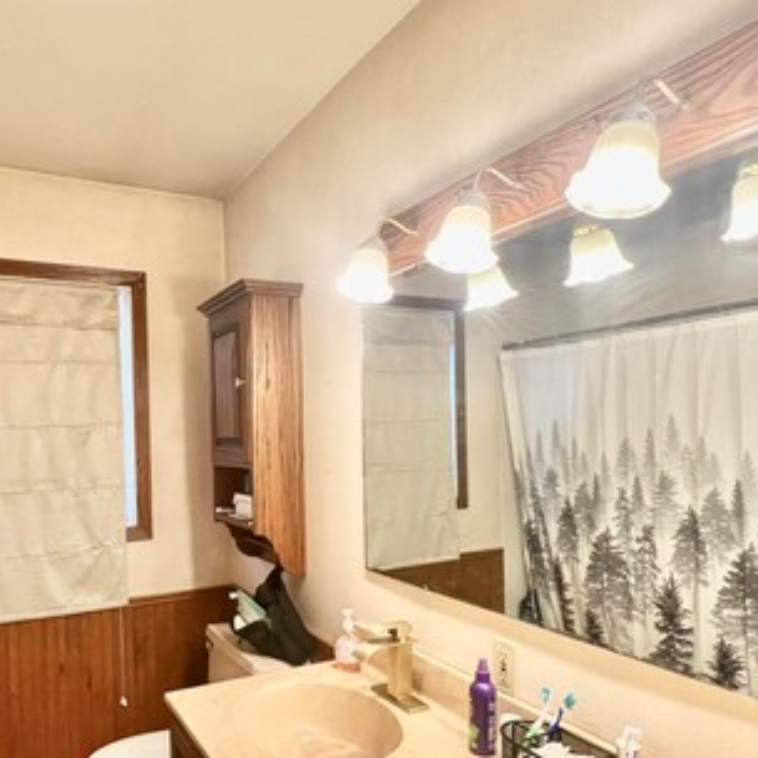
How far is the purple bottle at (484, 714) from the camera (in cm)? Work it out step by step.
Opposite edges: (483, 658), (482, 757)
Real size: about 19.1 cm
Size in the image = sqrt((483 - 482)^2 + (757 - 658)^2) = 99 px
Focal length: about 640 px
Distance = focal length * real size / size in the image = 640 * 19.1 / 99 = 123.5 cm
